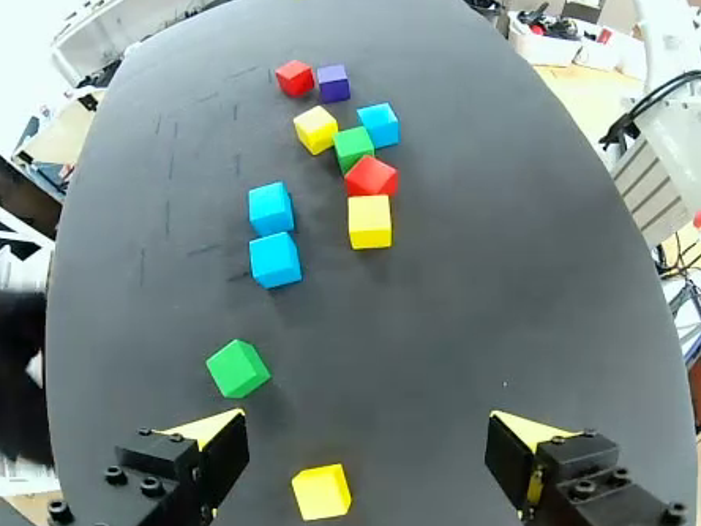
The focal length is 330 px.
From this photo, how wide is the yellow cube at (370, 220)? 3.0 cm.
